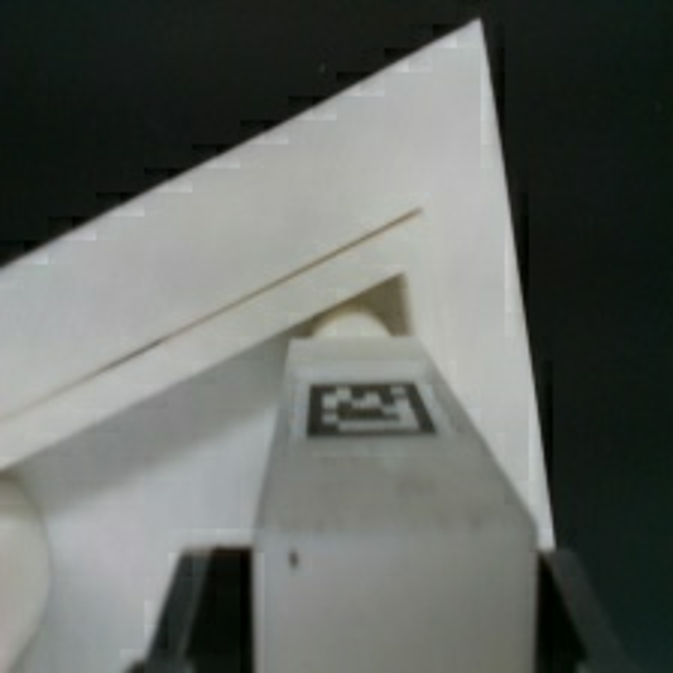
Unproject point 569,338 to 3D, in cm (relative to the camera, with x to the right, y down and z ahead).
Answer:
(7.1, 0.1, 14.8)

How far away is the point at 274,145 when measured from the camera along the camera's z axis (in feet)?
0.37

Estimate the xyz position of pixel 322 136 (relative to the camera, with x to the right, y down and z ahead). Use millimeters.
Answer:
(-4, -26, 113)

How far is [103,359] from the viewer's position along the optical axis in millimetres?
117

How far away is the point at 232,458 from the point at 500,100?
0.332ft

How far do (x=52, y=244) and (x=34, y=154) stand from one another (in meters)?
0.04

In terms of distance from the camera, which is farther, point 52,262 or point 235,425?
point 235,425

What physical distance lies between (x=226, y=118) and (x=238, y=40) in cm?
1.3

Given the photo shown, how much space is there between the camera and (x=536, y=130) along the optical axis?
0.468 ft

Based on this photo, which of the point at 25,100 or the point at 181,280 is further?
the point at 25,100

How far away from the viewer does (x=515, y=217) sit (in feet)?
0.47

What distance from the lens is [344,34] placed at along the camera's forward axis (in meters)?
0.14

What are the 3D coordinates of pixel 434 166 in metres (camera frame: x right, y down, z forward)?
(0.022, -0.022, 0.114)

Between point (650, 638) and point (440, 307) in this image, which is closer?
point (440, 307)

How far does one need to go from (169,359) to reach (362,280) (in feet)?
0.16

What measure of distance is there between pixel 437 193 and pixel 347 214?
2.2cm

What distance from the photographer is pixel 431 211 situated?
11.5 centimetres

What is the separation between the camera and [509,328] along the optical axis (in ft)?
0.39

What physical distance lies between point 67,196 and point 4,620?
6.9cm

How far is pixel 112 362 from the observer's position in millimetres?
117

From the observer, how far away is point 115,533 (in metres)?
0.15
